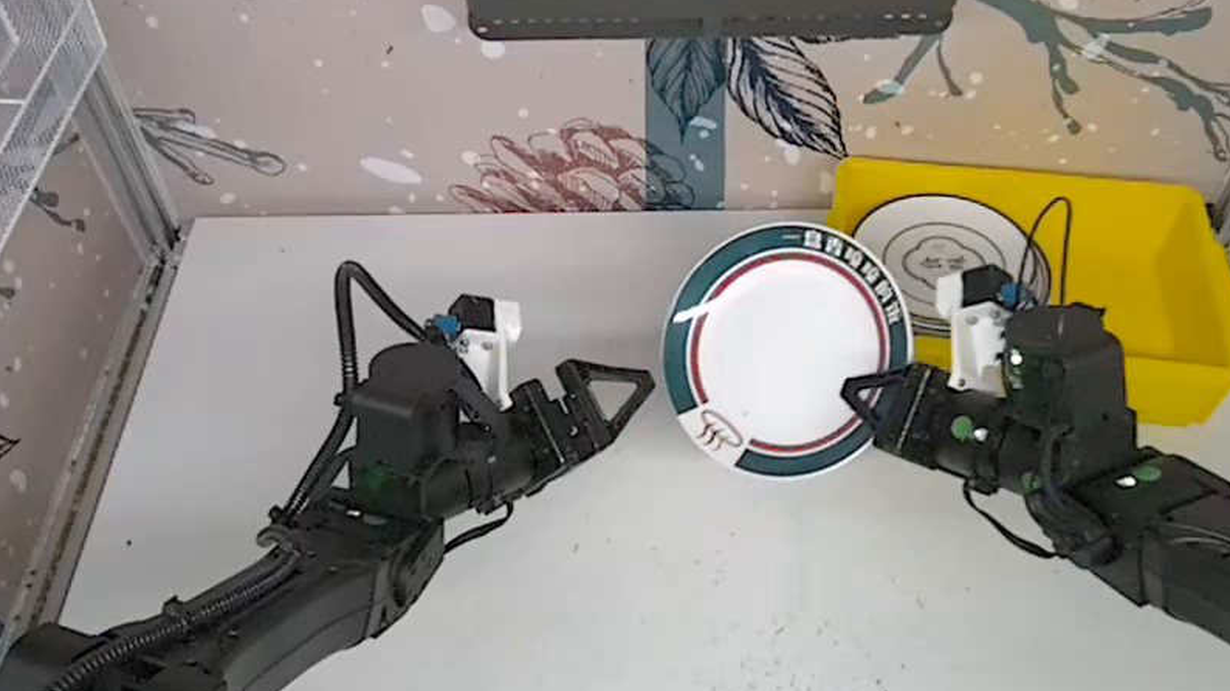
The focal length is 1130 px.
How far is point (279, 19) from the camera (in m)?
1.107
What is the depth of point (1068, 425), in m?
0.664
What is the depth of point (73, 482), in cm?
109.3
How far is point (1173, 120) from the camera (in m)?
1.210
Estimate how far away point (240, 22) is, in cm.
110.9
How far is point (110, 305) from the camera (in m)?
1.213
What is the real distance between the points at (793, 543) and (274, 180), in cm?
69.8
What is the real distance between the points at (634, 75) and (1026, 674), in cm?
68.1
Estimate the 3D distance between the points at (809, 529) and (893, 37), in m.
0.505
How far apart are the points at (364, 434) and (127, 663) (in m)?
0.228
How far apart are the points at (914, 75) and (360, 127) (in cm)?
58.6
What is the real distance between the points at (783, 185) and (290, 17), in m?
0.548
